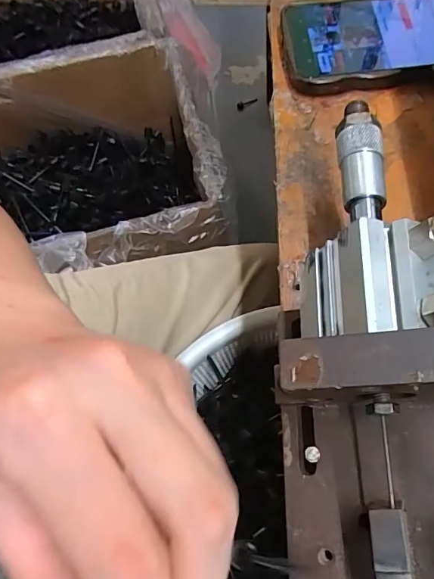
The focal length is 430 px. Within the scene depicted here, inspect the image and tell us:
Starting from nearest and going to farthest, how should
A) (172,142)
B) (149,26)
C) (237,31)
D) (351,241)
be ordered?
(351,241) → (149,26) → (172,142) → (237,31)

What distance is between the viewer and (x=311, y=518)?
0.200 meters

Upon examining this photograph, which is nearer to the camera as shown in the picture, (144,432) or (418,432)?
(144,432)

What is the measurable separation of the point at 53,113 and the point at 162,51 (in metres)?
0.210

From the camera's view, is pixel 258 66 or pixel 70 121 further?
pixel 258 66

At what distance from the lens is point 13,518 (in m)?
0.124

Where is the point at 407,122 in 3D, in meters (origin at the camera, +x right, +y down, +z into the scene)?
(0.140, -0.121, 0.301)

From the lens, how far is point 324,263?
0.653ft

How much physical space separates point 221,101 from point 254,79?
14.3 centimetres

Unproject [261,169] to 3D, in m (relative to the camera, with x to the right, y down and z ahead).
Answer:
(0.139, -0.346, 1.267)

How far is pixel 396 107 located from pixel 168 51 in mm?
511

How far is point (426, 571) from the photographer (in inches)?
6.84

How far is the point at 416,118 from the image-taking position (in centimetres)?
30.1

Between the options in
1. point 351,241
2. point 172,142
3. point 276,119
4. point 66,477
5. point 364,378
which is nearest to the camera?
point 66,477

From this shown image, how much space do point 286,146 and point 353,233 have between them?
14.9cm

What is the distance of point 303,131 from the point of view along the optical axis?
310mm

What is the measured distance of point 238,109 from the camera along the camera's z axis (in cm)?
119.8

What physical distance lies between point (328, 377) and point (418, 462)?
83 mm

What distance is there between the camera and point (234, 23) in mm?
1088

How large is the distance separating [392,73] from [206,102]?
522 mm

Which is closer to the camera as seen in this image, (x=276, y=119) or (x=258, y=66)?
(x=276, y=119)

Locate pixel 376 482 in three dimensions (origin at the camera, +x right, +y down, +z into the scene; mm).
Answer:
(78, 93, 195)

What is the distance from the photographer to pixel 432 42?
0.318 m
